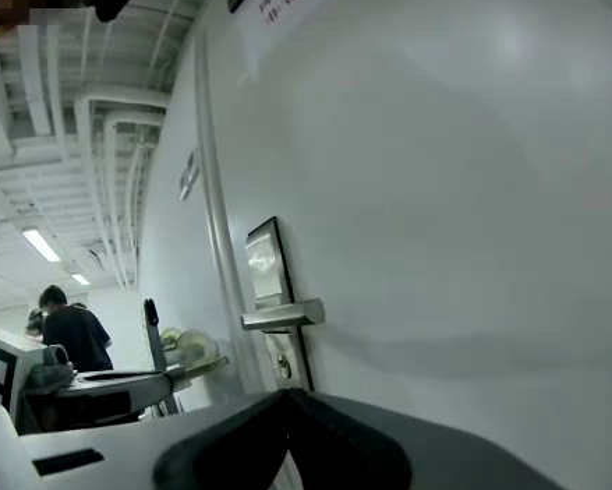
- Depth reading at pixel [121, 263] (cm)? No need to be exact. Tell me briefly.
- Looking through the camera, pixel [121, 263] is about 277 cm away.
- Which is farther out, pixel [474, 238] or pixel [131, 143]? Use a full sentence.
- When pixel [474, 238] and pixel [131, 143] are compared by camera distance, the farther is pixel [131, 143].
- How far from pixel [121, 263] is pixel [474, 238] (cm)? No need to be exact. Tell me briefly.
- From pixel [474, 238] to pixel [121, 263] it is 411 cm.
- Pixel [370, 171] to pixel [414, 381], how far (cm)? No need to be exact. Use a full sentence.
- The vector from pixel [370, 171] to pixel [414, 381] has a length of 19 cm.
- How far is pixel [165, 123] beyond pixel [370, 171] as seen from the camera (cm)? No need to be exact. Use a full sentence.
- Taking pixel [370, 171] as the reference, pixel [165, 123] is farther away by 83 cm.
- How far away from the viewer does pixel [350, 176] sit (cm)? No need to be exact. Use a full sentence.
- From the viewpoint of this photo, pixel [350, 176] is 20 cm away.
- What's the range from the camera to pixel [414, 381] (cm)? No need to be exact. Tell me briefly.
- The camera's distance to pixel [414, 381] comes out to 15 cm.
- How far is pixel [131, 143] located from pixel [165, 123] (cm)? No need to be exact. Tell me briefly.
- Straight-line distance, pixel [131, 143] to pixel [165, 123]: 51 cm.
